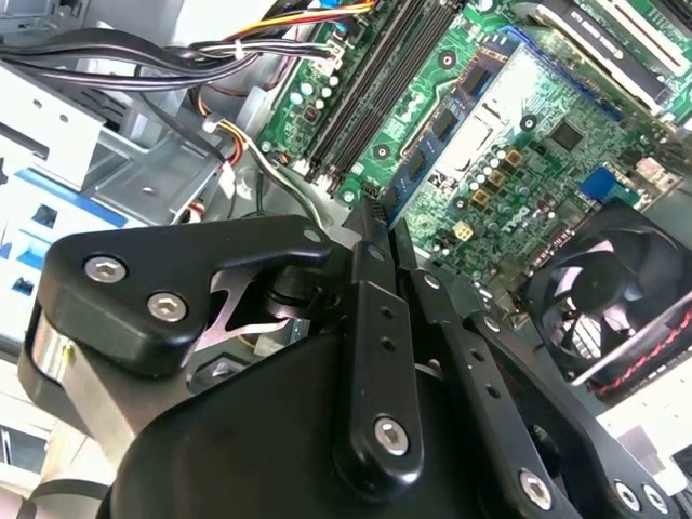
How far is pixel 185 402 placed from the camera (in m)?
0.066

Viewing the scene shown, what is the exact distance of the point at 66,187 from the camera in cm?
17.5

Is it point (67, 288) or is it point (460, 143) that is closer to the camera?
point (67, 288)

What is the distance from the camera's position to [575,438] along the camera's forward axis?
92 millimetres

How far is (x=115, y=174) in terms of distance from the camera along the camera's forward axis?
199 millimetres

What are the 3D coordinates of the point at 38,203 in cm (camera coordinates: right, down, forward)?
(-12.4, -2.1, 17.1)

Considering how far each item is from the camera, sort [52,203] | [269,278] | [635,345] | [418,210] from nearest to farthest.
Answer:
[269,278], [52,203], [635,345], [418,210]

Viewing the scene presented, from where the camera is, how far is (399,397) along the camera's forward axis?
74 mm

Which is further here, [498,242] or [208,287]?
[498,242]

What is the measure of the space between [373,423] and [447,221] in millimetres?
293

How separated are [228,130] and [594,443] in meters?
0.268

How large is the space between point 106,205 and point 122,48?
7.4 centimetres

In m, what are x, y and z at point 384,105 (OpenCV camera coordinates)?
(0.027, -0.103, 0.293)

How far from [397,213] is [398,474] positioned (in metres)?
0.110

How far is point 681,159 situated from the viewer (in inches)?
10.60

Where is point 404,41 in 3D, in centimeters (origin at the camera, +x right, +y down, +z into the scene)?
(3.9, -13.8, 27.4)

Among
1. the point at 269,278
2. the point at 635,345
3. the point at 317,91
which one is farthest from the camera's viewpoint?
the point at 317,91

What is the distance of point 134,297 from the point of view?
72mm

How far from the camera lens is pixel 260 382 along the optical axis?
73 mm

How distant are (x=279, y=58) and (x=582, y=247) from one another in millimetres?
243

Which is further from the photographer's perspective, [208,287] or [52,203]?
[52,203]

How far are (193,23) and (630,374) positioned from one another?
1.128 ft

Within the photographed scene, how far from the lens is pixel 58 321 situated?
7.2 cm
